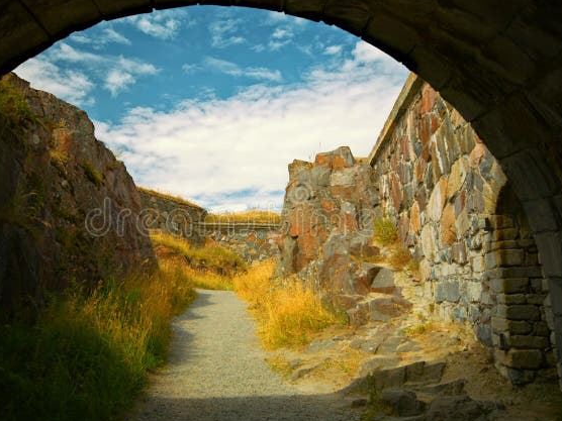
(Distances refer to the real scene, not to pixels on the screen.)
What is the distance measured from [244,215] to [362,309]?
1720 centimetres

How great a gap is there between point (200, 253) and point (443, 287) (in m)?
13.4

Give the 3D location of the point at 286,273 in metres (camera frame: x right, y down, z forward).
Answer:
(0.13, 1.65, 12.27)

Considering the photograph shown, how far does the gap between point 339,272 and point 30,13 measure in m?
7.56

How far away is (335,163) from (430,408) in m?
8.03

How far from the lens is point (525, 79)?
254 centimetres

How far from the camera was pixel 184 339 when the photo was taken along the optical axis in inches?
339

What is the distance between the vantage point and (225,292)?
1561 cm

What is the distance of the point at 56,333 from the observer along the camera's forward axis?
4847 mm

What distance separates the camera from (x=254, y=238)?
22.7 meters

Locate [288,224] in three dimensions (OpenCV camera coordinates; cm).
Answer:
(19, 38, 1261)

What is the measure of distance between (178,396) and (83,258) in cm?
316

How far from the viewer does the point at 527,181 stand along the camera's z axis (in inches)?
119

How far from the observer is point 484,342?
5672 mm

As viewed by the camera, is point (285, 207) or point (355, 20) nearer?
point (355, 20)

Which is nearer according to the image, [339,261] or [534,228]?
[534,228]

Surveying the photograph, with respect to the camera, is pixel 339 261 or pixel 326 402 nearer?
pixel 326 402

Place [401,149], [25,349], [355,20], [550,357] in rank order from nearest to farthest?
[355,20], [25,349], [550,357], [401,149]

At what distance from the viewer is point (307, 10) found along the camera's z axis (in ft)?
8.47

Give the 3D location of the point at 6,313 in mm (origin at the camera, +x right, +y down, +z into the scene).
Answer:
(-2902, 1094, 4654)

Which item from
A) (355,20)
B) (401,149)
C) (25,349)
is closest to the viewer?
(355,20)

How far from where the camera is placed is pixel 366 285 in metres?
8.49

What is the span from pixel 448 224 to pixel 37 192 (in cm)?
581
